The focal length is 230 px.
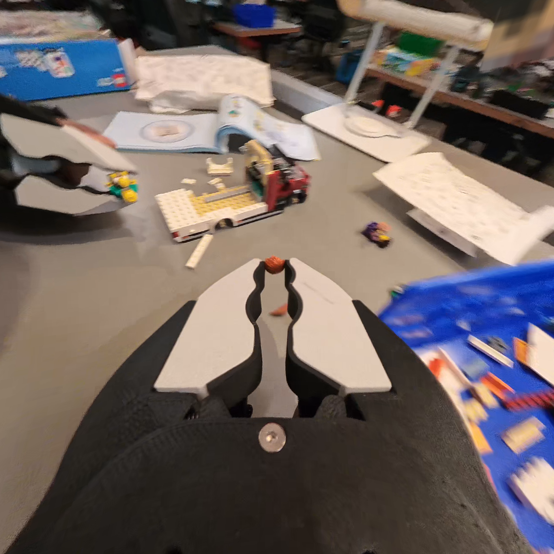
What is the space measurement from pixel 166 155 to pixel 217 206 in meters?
0.171

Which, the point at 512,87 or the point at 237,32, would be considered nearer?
the point at 512,87

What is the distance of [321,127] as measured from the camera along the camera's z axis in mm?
461

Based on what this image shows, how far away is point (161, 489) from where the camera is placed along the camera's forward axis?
0.043 m

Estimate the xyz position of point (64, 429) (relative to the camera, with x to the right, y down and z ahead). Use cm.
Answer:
(-14.4, 10.4, 15.8)

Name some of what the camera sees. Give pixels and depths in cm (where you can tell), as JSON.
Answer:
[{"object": "grey table", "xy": [90, 284], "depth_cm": 22.2}, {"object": "half-built truck", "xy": [230, 192], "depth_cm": 28.8}, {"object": "white strip", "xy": [199, 250], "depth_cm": 25.1}, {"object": "open booklet", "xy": [209, 132]}, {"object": "orange chip", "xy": [278, 310], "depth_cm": 22.0}]

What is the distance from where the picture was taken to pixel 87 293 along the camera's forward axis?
21.7cm

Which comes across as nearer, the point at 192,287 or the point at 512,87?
the point at 192,287

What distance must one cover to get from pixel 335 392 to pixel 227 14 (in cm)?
287.3

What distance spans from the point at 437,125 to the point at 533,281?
12.002 ft

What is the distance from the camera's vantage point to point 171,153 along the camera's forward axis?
36.8 centimetres

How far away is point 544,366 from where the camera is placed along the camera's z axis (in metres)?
0.207

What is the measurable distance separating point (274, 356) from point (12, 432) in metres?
0.183

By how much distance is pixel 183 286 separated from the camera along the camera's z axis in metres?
0.231

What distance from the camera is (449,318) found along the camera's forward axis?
175 mm

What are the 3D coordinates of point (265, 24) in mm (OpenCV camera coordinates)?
(-96, -2128, 1955)

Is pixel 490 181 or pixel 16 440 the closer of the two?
pixel 16 440

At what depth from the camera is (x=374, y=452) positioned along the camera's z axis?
0.156ft
